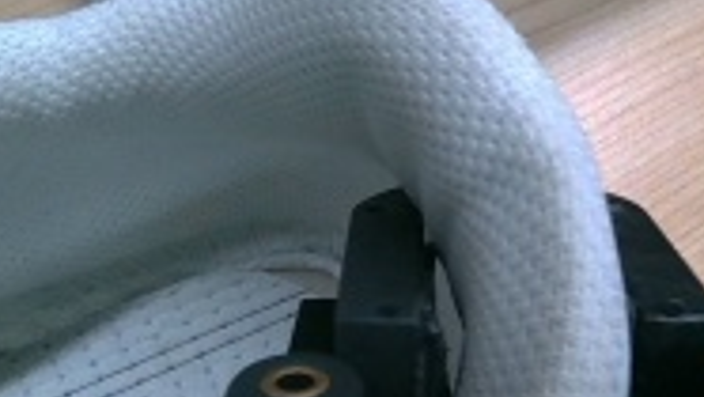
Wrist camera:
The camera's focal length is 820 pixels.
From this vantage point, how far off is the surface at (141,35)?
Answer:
105 millimeters
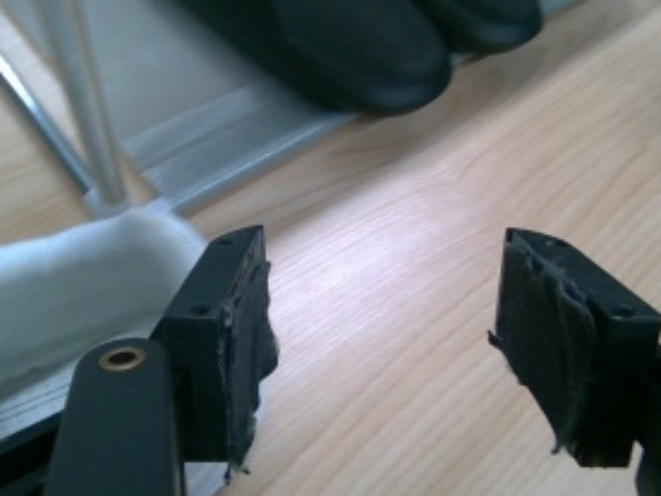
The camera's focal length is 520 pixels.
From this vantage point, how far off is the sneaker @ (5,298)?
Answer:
153 millimeters
